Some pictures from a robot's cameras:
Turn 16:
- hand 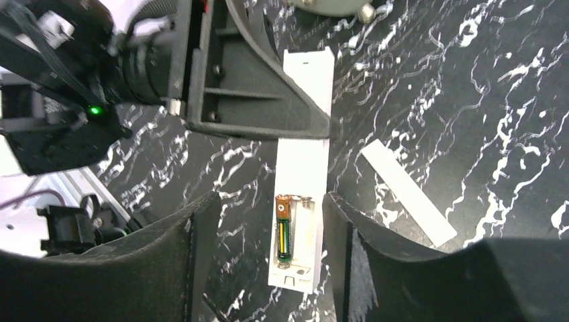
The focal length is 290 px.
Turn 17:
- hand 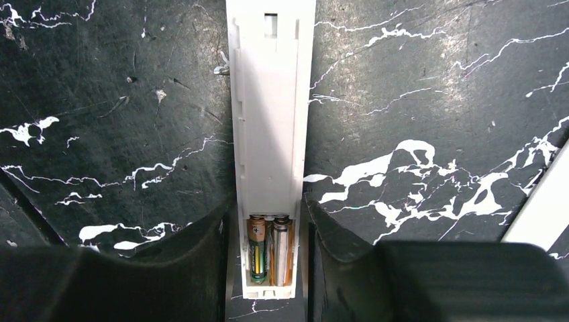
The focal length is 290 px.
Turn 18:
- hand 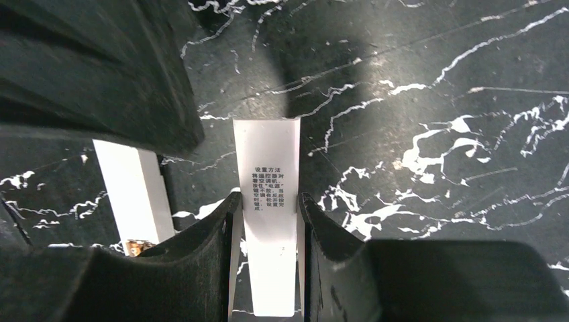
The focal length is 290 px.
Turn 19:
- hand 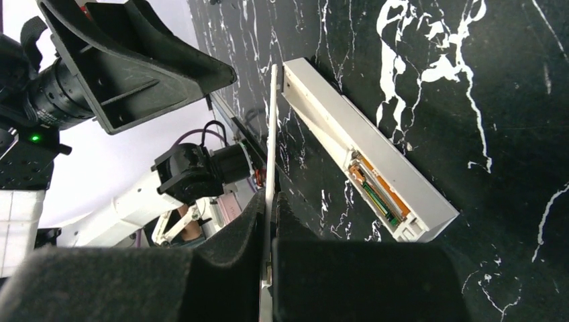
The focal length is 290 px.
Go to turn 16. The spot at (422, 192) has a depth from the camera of 0.363 m.
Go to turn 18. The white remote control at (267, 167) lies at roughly 0.137 m from the camera.
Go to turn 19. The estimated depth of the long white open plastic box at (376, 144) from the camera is 0.166 m.
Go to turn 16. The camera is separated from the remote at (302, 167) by 0.177 m.
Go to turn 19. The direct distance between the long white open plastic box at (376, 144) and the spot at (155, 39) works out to 0.217 m.
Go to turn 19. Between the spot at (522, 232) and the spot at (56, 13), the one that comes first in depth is the spot at (522, 232).
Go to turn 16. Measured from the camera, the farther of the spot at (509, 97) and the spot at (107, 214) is the spot at (107, 214).
